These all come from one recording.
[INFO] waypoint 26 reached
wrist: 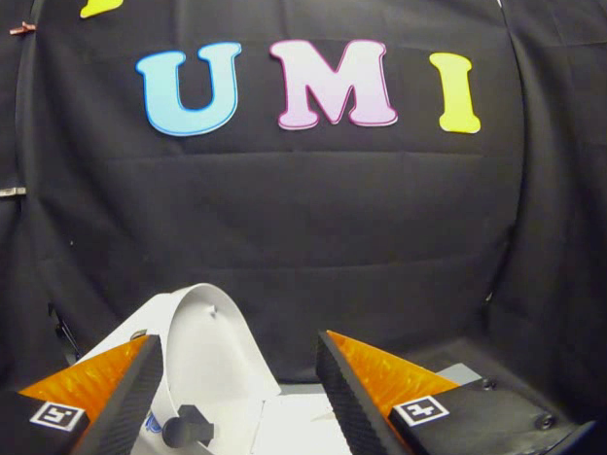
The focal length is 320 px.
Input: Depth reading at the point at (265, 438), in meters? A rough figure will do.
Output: 0.49
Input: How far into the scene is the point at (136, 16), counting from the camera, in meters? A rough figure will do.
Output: 0.73
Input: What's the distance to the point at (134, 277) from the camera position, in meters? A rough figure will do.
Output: 0.94
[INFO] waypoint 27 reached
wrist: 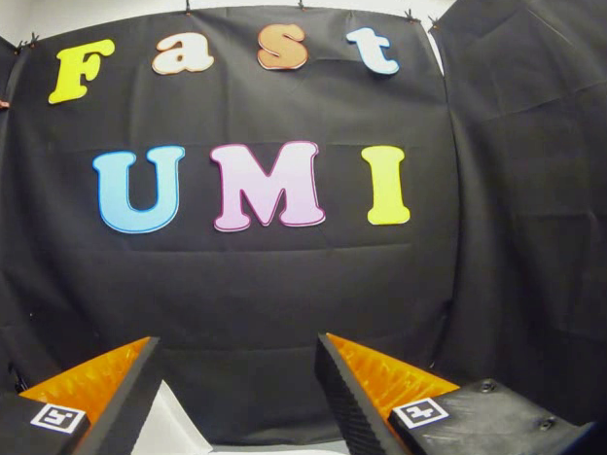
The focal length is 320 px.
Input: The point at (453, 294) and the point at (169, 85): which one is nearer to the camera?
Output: point at (169, 85)
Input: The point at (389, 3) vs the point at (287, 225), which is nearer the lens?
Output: point at (287, 225)
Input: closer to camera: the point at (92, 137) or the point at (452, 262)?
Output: point at (92, 137)
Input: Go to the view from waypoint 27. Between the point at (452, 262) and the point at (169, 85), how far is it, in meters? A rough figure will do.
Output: 1.32
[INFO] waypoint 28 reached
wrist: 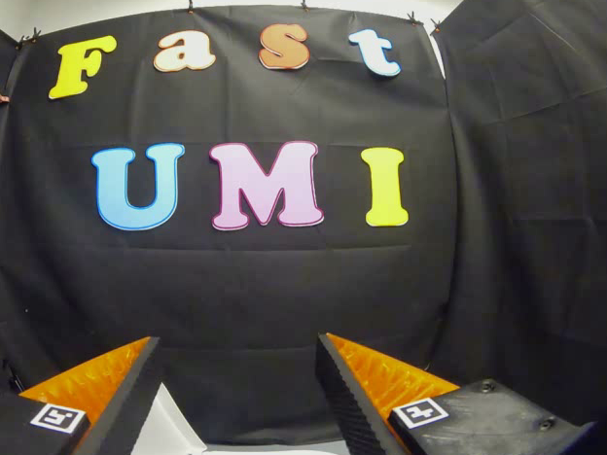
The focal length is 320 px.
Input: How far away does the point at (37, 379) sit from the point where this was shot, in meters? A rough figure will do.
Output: 0.77
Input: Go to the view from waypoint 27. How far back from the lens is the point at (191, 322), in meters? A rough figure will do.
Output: 0.92
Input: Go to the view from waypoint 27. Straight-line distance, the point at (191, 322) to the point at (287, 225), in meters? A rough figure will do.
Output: 0.47
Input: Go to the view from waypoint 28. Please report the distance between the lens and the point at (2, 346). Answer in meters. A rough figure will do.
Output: 0.71
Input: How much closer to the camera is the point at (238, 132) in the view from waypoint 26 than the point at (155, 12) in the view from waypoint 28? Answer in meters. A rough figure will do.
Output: 0.13
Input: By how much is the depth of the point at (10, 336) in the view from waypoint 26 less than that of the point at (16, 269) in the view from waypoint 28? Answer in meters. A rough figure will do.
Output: 0.13
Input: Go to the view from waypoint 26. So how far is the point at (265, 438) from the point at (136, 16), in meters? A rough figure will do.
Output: 1.40
